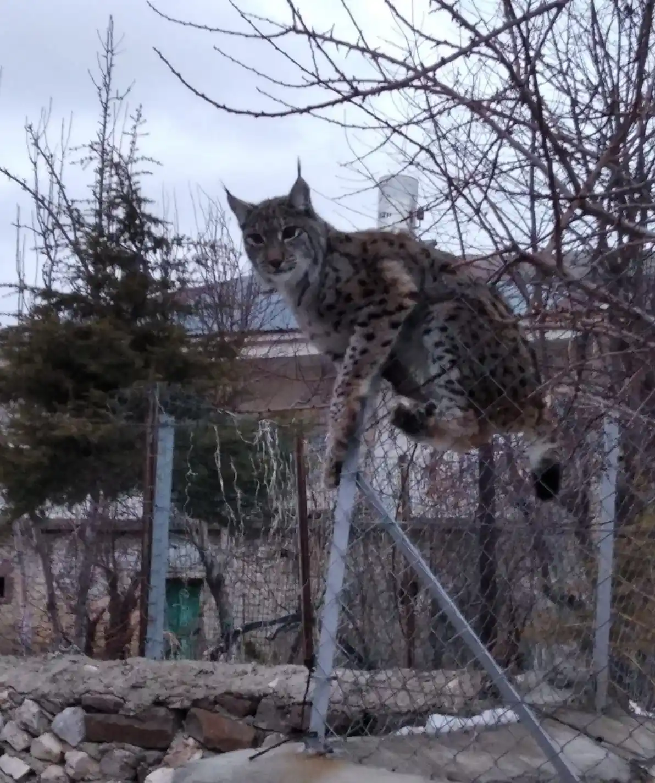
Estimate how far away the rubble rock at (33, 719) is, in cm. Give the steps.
Opposite edges: (19, 706), (46, 730)
Actual span ≈ 21.4 cm
Apparent span = √((46 − 19)² + (730 − 706)²) = 36 px
Focal length ≈ 930 px
Depth = focal length × actual span / apparent span = 930 × 21.4 / 36 = 552.8 cm
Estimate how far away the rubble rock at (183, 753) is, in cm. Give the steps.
Opposite edges: (165, 755), (203, 755)
Actual span ≈ 20.5 cm
Apparent span = 203 − 165 = 38 px
Depth = focal length × actual span / apparent span = 930 × 20.5 / 38 = 501.7 cm
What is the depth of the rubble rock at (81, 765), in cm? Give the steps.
Opposite edges: (64, 765), (99, 765)
Actual span ≈ 19.4 cm
Apparent span = 99 − 64 = 35 px
Depth = focal length × actual span / apparent span = 930 × 19.4 / 35 = 515.5 cm
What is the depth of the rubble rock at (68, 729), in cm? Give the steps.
Opposite edges: (72, 706), (72, 746)
Actual span ≈ 22.8 cm
Apparent span = 746 − 706 = 40 px
Depth = focal length × actual span / apparent span = 930 × 22.8 / 40 = 530.1 cm
